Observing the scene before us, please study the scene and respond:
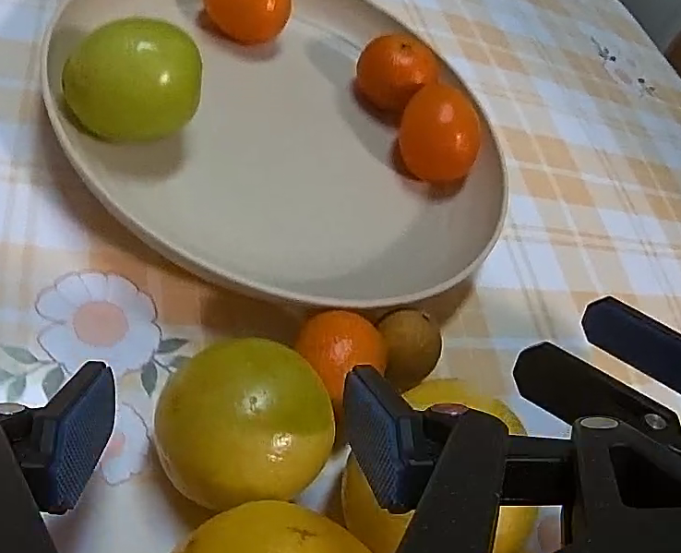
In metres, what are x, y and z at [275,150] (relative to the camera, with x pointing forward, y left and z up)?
(0.273, 0.026, 0.050)

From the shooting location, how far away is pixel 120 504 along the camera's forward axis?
176 millimetres

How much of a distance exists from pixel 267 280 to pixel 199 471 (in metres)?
0.09

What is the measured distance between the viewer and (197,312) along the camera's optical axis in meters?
0.22

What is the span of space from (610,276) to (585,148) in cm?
9.8

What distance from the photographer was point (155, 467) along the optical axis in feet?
0.61

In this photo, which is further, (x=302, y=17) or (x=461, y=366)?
(x=302, y=17)

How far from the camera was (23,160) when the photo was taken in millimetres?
223

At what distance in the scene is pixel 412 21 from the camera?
1.282 ft

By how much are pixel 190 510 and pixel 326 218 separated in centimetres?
12.5

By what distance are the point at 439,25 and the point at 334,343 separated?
27.2 cm

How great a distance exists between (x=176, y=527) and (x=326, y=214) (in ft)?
0.44

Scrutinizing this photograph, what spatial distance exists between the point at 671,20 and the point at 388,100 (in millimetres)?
1265

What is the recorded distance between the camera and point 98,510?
17.3 cm

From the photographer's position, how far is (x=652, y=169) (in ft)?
1.36

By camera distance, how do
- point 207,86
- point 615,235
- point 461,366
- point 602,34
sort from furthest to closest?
point 602,34 → point 615,235 → point 207,86 → point 461,366

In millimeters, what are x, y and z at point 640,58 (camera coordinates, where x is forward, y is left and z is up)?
(527, -261, 175)

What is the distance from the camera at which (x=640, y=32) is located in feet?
1.90

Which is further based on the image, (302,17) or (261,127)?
(302,17)

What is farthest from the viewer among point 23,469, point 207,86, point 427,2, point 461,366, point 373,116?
point 427,2

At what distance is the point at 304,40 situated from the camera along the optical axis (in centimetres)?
32.2

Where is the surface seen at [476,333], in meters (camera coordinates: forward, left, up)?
(0.269, -0.054, -0.023)

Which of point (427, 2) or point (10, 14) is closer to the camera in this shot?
point (10, 14)
